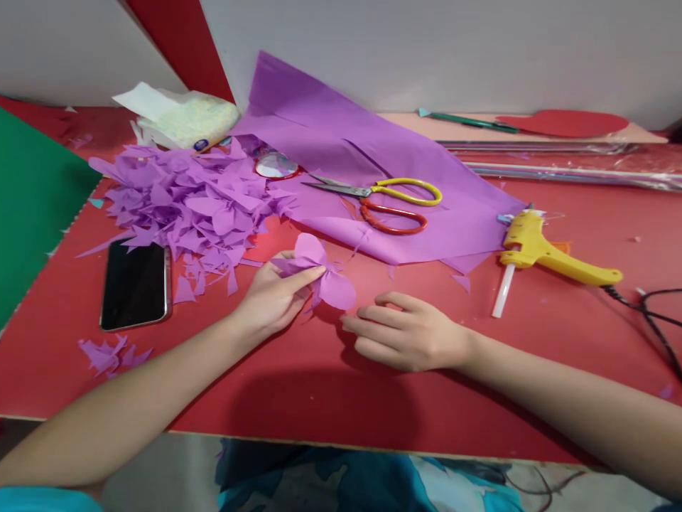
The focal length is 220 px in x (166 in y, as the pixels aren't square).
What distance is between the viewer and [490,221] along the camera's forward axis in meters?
0.317

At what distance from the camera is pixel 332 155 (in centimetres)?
32.8

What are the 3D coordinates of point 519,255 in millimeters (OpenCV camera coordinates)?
(204, -1, 275)

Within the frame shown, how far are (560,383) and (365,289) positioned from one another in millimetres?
180

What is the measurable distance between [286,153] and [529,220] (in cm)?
34.6

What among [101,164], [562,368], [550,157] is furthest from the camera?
[550,157]

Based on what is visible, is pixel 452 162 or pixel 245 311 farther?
pixel 452 162

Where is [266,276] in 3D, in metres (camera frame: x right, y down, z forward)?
(-0.075, 0.028, 0.219)

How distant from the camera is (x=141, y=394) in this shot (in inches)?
6.69

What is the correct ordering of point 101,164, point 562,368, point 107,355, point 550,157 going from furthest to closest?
point 550,157, point 101,164, point 107,355, point 562,368

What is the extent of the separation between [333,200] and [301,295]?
0.617ft

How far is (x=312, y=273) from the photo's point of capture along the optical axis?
0.208 m

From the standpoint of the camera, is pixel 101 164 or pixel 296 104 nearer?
pixel 101 164

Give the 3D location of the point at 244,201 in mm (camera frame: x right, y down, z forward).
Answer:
(-125, -93, 279)

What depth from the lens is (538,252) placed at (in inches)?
10.79

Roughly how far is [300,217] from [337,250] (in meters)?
0.075

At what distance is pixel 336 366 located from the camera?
0.748ft

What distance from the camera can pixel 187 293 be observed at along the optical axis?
25.7 cm

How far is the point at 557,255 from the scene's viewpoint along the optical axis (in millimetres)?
273

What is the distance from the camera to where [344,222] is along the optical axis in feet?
0.956

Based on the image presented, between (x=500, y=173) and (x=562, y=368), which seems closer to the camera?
(x=562, y=368)

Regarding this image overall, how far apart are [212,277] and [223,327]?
4.15 inches

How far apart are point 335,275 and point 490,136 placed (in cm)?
35.7
